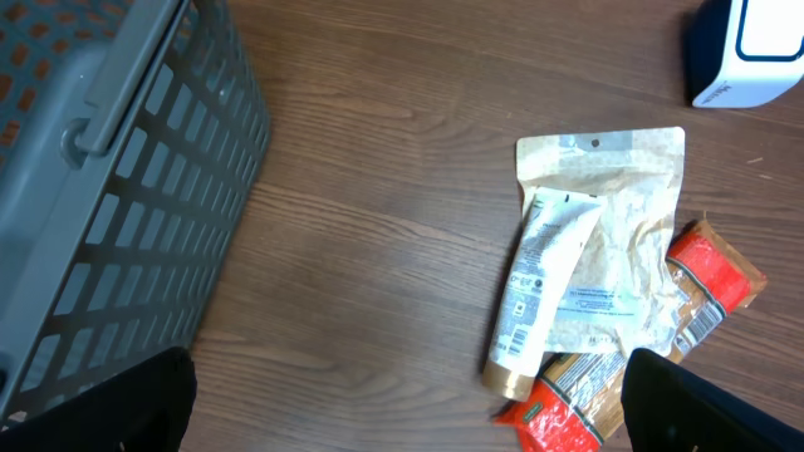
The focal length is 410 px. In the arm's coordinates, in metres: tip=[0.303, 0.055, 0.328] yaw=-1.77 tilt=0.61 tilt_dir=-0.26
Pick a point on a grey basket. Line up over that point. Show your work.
Grey basket: at (157, 69)
Spot straight below the gripper: (388, 309)
Offset right in the picture ~ -0.113 m
Offset up in the picture ~ 0.119 m
Picture right, in the arm's axes = (cos(yaw), sin(yaw)) = (cos(-1.77), sin(-1.77)) = (-0.198, -0.980)
Picture up, in the arm's axes = (-sin(yaw), cos(yaw)) = (0.980, -0.198)
Move = offset right * picture right + offset up * picture up = -0.113 * (-0.198, -0.980) + 0.119 * (0.980, -0.198) = (0.139, 0.087) m
New position = tip + move = (0.303, 0.055) + (0.139, 0.087) = (0.442, 0.142) m
Length of the move = sqrt(0.139**2 + 0.087**2) = 0.164 m
Lined up before moving (within 0.02 m)? 0.164 >= 0.02, so no
